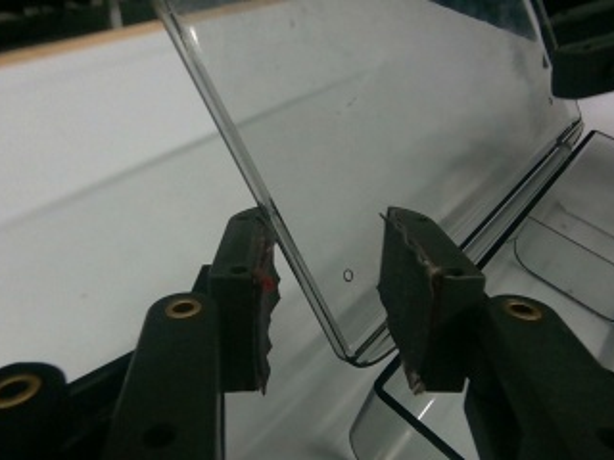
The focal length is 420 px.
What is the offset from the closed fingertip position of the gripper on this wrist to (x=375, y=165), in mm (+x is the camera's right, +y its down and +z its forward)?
(14, -25, 2)

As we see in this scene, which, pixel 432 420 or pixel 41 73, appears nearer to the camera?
pixel 432 420

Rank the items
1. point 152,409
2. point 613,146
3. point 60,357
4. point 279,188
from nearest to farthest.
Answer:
point 152,409, point 279,188, point 60,357, point 613,146

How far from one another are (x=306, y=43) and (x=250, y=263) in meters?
0.063

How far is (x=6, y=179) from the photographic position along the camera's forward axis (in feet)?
0.627

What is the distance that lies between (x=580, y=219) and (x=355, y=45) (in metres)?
0.170

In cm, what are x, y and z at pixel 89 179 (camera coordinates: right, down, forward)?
(-10.6, -2.5, 19.8)

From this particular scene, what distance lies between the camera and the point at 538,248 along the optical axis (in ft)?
0.603

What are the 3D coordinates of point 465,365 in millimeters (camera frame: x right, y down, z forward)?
(29, 25, 77)

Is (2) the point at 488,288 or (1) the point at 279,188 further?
(2) the point at 488,288

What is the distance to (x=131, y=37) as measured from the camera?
315mm

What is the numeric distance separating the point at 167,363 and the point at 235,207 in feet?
0.480

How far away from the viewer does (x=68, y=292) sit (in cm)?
15.4

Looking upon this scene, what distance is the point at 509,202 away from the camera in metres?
0.152

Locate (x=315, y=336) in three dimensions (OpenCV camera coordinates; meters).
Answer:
(0.003, 0.040, 0.155)

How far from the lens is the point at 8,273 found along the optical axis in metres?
0.156

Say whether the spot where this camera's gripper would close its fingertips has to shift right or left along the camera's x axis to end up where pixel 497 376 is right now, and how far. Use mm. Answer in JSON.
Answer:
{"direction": "right", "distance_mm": 24}

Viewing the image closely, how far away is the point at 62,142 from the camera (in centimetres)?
21.5

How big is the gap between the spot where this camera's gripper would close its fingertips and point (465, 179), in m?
0.063

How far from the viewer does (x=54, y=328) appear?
0.469 feet

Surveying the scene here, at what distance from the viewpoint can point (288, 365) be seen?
0.478 ft

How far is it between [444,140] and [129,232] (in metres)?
0.132

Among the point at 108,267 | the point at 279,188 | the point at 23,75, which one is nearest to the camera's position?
the point at 279,188

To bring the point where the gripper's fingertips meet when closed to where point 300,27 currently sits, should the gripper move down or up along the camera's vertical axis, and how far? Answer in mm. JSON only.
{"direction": "up", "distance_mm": 59}

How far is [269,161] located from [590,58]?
15.7 centimetres

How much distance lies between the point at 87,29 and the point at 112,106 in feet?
5.954

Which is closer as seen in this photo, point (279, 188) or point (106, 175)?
point (279, 188)
